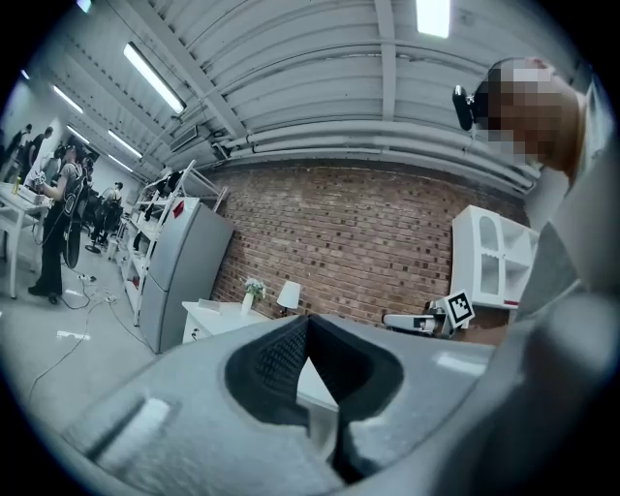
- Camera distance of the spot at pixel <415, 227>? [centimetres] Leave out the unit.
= 111.3
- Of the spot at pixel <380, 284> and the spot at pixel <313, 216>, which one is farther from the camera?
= spot at pixel <313, 216>
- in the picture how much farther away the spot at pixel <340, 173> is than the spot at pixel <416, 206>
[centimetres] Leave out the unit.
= 32.7
